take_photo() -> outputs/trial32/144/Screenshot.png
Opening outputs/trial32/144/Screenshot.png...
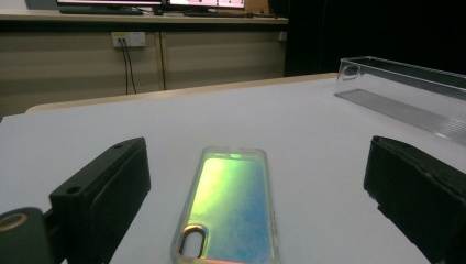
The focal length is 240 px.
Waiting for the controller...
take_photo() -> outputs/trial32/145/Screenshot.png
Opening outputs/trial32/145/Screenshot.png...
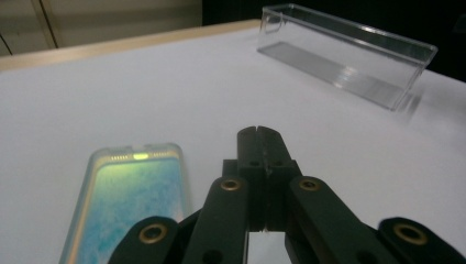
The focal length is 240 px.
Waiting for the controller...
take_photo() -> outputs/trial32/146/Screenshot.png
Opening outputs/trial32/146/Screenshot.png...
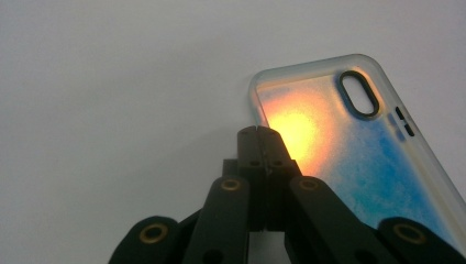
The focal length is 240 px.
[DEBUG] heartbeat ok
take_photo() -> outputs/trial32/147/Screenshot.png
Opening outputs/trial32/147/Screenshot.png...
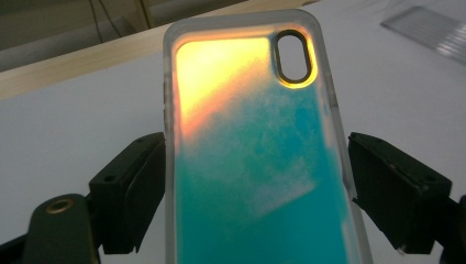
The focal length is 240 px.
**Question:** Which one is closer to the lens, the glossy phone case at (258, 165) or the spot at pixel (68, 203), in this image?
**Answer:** the spot at pixel (68, 203)

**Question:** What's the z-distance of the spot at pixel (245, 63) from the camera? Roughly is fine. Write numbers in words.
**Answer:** nine centimetres

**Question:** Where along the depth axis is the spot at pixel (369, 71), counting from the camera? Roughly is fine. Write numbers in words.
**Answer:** twenty-seven centimetres

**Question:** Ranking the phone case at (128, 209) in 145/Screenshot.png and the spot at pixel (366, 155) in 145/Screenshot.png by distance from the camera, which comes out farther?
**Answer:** the spot at pixel (366, 155) in 145/Screenshot.png

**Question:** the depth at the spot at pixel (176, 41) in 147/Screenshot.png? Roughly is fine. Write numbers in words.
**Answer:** ten centimetres

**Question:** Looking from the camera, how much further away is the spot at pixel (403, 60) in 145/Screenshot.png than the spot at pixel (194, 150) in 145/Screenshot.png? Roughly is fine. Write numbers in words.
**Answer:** seven centimetres

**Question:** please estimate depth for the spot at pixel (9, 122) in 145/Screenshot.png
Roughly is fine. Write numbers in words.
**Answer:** twenty-two centimetres

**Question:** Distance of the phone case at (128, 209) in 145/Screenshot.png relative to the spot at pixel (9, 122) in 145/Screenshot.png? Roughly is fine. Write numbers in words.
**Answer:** sixteen centimetres

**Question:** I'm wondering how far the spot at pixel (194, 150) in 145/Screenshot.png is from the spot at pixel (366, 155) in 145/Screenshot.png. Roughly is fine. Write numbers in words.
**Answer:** eighteen centimetres

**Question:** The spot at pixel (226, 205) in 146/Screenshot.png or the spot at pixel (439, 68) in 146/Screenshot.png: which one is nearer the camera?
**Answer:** the spot at pixel (226, 205) in 146/Screenshot.png

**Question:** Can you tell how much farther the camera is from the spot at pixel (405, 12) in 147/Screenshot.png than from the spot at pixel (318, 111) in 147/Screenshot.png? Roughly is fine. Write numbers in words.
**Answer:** twenty-six centimetres

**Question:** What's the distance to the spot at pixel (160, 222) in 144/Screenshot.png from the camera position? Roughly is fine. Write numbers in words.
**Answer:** twenty centimetres

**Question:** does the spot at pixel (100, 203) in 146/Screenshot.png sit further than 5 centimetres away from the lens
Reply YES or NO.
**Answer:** YES

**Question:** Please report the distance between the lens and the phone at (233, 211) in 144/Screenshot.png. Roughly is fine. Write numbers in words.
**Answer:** twenty-one centimetres

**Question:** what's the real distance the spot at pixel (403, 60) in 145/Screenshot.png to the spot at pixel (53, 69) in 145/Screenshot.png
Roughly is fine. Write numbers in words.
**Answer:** forty-five centimetres

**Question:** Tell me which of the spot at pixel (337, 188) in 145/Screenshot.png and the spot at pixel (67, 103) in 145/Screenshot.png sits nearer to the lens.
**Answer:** the spot at pixel (337, 188) in 145/Screenshot.png

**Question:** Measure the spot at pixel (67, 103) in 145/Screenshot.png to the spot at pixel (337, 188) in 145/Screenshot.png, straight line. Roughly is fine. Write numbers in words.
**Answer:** twenty-nine centimetres

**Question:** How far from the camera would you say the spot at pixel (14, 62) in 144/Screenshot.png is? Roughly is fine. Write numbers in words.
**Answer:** one hundred twelve centimetres

